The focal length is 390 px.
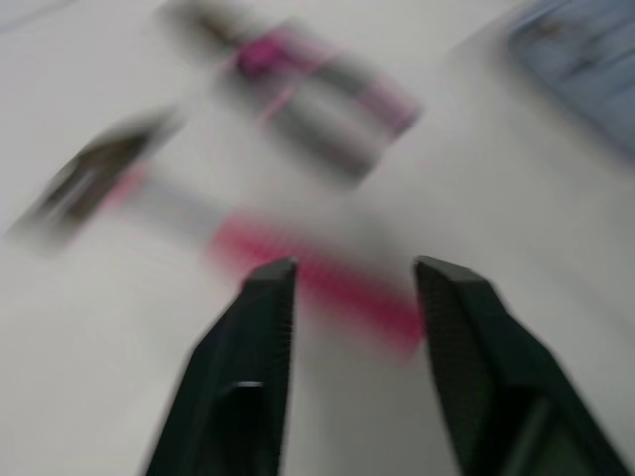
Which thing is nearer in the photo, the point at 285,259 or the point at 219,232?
the point at 285,259

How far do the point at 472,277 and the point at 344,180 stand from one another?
0.428 feet

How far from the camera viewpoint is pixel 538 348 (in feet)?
0.206

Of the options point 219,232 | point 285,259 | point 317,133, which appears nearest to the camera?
point 285,259

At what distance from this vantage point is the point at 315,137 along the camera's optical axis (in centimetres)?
21.2

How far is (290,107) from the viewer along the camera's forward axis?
21.7 centimetres

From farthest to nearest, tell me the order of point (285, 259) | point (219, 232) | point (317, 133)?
point (317, 133)
point (219, 232)
point (285, 259)

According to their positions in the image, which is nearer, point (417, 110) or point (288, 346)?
point (288, 346)

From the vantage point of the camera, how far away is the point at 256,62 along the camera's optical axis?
22.7cm

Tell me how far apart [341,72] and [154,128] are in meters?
0.112

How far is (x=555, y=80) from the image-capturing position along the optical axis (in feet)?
0.781

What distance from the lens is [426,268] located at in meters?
0.093

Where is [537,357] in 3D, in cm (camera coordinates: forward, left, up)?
(6.2, -3.5, -2.0)

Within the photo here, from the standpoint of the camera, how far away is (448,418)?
0.256 feet

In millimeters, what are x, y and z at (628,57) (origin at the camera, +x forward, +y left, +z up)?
(252, -205, 118)

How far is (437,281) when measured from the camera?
85mm

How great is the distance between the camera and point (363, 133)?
217 mm

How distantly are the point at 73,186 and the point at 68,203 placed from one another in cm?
1.3

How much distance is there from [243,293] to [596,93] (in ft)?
0.873

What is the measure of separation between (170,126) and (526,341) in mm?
197

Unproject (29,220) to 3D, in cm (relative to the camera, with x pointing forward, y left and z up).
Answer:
(17.8, 13.3, 0.7)

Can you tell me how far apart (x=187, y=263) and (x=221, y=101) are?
0.095 meters

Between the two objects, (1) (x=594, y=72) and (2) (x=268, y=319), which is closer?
(2) (x=268, y=319)
